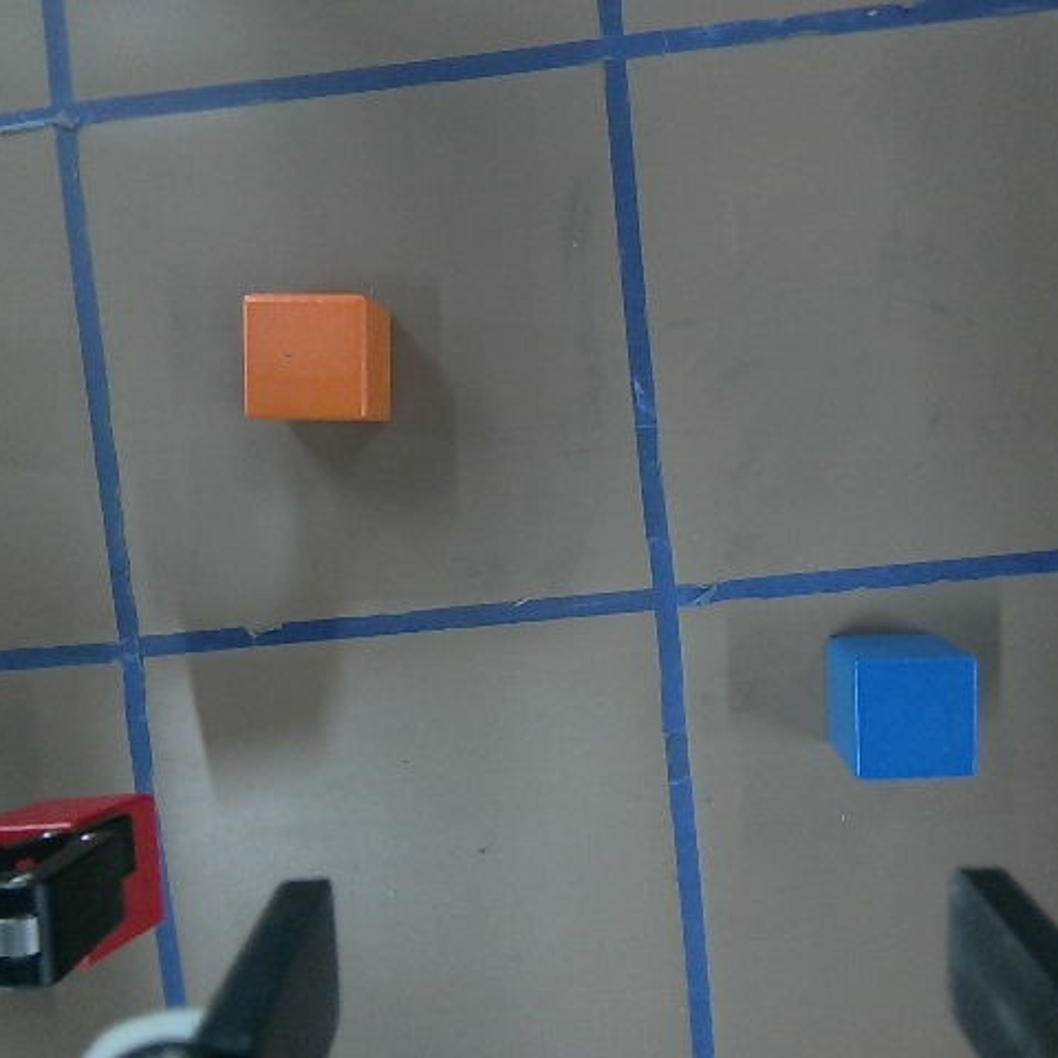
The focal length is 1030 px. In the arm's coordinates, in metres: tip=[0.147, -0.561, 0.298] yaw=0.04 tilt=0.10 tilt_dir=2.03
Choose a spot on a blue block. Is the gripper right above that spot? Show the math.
Blue block: pixel (900, 688)
Where the gripper would land: (617, 643)
Error right in the picture ≈ 0.112 m
Error up in the picture ≈ -0.013 m
Picture right, in the arm's axes = (cos(yaw), sin(yaw)) = (cos(0.04), sin(0.04)) = (0.999, 0.040)
Picture up, in the arm's axes = (-sin(yaw), cos(yaw)) = (-0.040, 0.999)
Move = error right * picture right + error up * picture up = 0.112 * (0.999, 0.040) + (-0.013) * (-0.040, 0.999) = (0.112, -0.009) m
Target = tip + move = (0.147, -0.561) + (0.112, -0.009) = (0.259, -0.570) m
Distance to move = sqrt(0.112^2 + (-0.009)^2) = 0.112 m
Lined up (within 0.02 m)? 0.112 >= 0.02, so no
